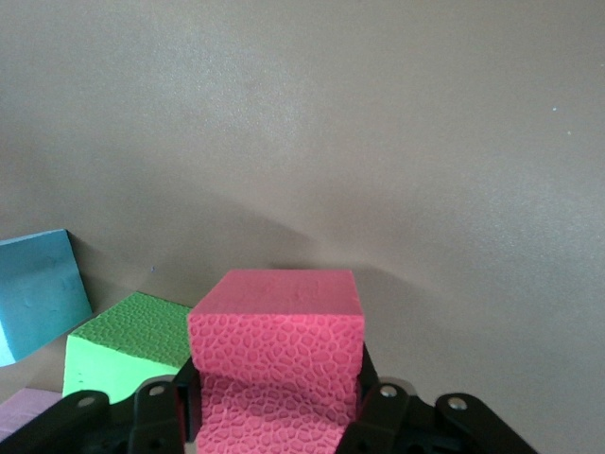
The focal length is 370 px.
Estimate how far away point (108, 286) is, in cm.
23.6
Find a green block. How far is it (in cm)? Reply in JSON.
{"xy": [135, 342], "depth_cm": 18.8}
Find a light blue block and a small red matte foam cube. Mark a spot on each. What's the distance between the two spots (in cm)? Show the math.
Light blue block: pixel (44, 303), depth ≈ 20.8 cm
Small red matte foam cube: pixel (276, 335), depth ≈ 12.2 cm
Gap across the image ≈ 14.0 cm
Depth gap = 20.8 − 12.2 = 8.6 cm
Total distance = √(gap across the image² + depth gap²) = √(14.0² + 8.6²) = 16.4 cm
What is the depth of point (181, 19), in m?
0.197
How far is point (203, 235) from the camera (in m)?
0.222
